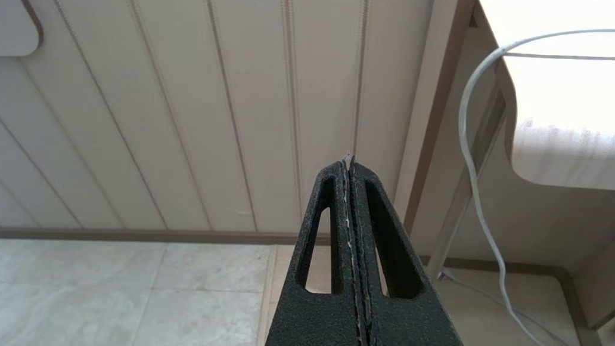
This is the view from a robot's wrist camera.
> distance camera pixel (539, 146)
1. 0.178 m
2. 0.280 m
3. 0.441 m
2. 0.280 m
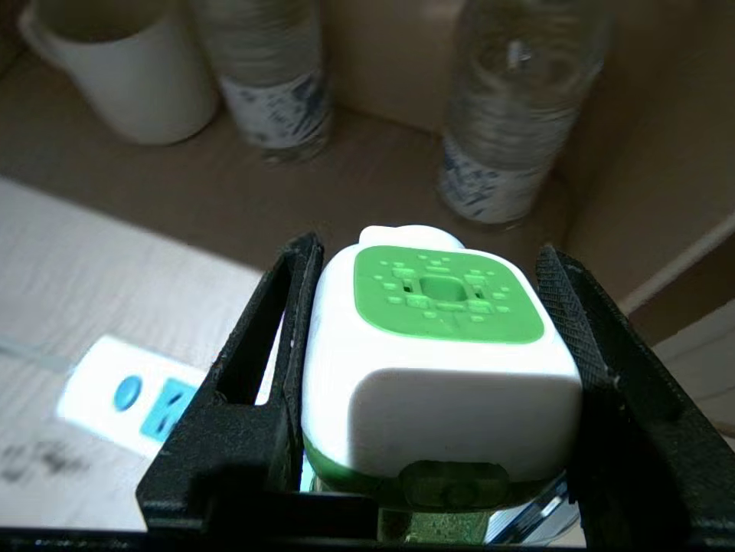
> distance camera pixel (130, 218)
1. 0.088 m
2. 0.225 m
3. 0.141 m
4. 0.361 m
4. 0.361 m
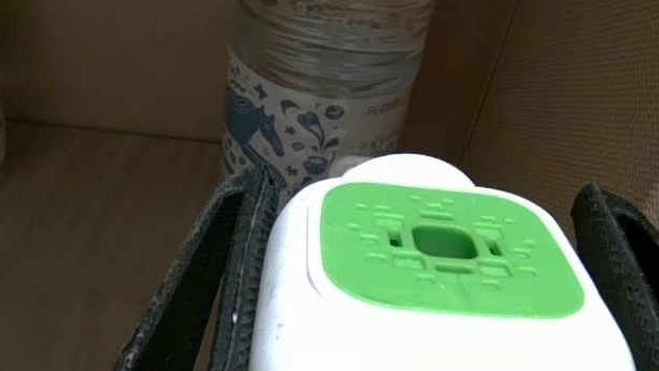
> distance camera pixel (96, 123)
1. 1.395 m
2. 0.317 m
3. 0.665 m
2. 0.317 m
